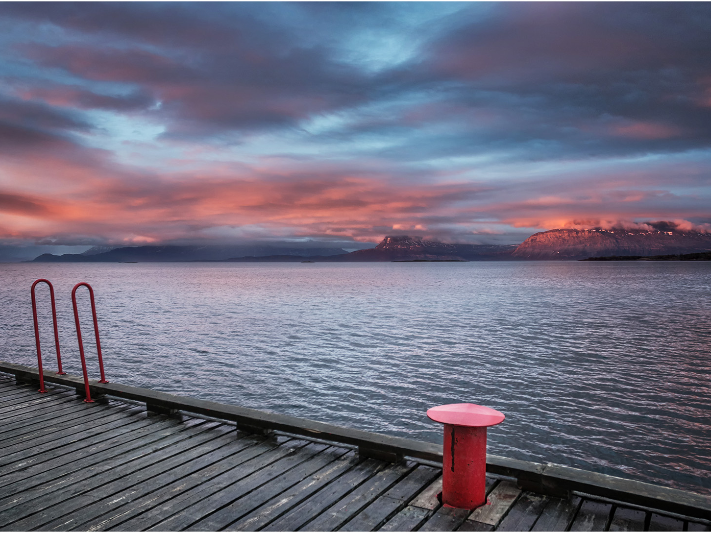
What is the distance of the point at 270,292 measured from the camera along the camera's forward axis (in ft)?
180

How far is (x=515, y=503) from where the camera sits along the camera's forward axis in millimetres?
4142

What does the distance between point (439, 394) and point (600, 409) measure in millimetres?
4039

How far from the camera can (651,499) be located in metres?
3.85

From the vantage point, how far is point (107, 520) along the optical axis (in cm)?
392

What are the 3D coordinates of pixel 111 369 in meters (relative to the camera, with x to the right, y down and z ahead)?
(-8.62, 3.66, 16.19)

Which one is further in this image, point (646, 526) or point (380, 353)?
point (380, 353)

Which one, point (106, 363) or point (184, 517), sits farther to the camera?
point (106, 363)

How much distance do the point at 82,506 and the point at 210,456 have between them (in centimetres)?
133

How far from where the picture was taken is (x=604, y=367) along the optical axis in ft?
55.1

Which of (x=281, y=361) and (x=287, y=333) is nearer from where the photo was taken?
(x=281, y=361)

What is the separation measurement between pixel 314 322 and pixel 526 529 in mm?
24424

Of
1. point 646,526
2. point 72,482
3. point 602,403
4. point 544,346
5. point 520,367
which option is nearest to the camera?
point 646,526

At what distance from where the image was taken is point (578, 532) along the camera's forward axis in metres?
3.70

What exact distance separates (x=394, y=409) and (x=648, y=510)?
26.8 feet

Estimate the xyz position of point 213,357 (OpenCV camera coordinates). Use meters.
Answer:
(-5.60, 3.61, 18.21)

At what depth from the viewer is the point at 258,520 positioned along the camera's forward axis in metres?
3.92

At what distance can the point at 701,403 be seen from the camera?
1299 centimetres

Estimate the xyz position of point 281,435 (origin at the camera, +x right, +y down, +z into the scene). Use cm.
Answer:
(-92, 209, 575)

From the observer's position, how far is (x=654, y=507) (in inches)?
153

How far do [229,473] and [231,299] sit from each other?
4236cm

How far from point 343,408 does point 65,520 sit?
27.5ft

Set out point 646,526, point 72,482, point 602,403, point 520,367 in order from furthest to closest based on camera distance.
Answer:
point 520,367 → point 602,403 → point 72,482 → point 646,526
